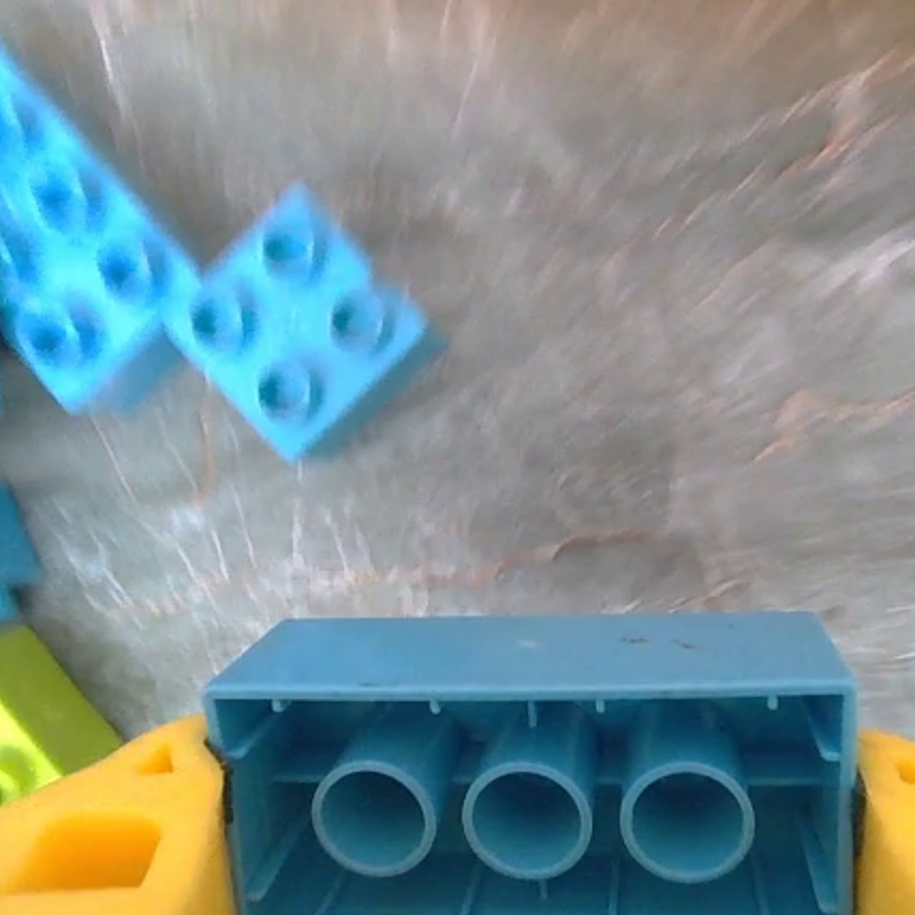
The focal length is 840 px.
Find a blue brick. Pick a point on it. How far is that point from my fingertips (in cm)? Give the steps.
Where the fingertips would meet: pixel (561, 775), depth ~ 9.3 cm
Blue brick: pixel (576, 854), depth ~ 7.5 cm
Forward = object depth - fingertip depth = 7.5 - 9.3 = -1.8 cm
Right of the fingertips ~ 0.1 cm
Down from the fingertips ~ 0.0 cm
Straight-line distance = sqrt(forward**2 + right**2 + down**2) = sqrt((-1.8)**2 + 0.1**2 + 0.0**2) = 1.8 cm
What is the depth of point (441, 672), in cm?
8.0
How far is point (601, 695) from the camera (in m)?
0.08
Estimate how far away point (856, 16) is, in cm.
15.0
